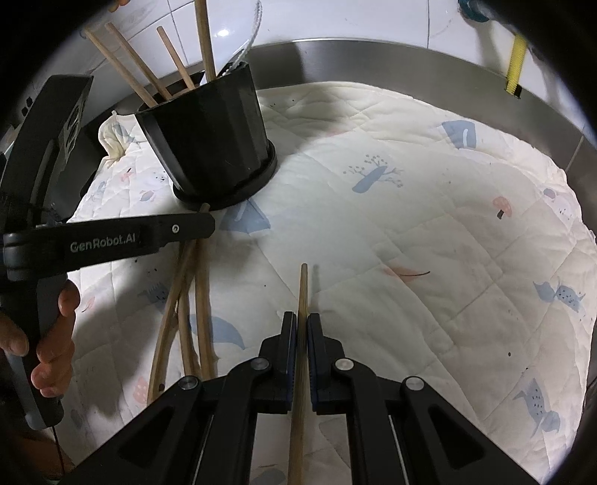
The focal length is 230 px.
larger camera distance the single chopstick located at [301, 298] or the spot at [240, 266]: The spot at [240, 266].
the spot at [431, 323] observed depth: 122 mm.
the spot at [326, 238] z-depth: 164 mm.
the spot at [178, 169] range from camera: 158 mm.
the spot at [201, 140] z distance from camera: 139 mm.
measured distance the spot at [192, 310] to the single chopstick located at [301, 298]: 79 mm.
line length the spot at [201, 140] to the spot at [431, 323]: 199 mm.
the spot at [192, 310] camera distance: 147 mm.
